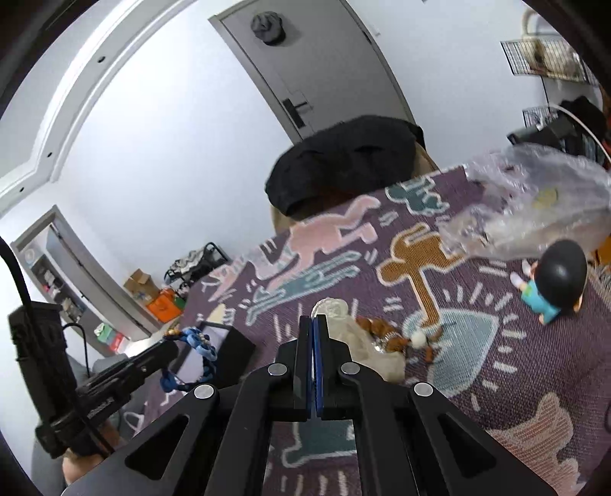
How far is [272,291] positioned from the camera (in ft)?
1.453

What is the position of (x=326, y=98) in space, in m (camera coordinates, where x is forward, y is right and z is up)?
(1.297, 0.116, 1.100)

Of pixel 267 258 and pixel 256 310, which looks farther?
pixel 267 258

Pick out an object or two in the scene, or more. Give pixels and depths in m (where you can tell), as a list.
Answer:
- box (232, 349): 0.313 m
- bracelet (199, 345)
- pouch (362, 343)
- small figurine (553, 282)

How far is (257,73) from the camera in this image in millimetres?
1162

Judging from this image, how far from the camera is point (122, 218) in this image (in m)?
1.736

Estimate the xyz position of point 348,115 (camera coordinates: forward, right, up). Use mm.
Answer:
(1370, 265, 1012)

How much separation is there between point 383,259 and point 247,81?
62.22 inches

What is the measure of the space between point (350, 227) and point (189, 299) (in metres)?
0.469

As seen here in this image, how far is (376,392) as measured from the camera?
2.53 inches

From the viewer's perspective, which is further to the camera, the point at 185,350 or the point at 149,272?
the point at 149,272

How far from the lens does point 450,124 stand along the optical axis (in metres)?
0.933

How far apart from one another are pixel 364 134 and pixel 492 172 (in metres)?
0.405

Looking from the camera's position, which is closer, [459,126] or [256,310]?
[256,310]

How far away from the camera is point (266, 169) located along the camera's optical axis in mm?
1603

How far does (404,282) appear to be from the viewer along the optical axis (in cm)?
29.9

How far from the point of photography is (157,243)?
1.933 meters

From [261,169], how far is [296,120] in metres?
0.444
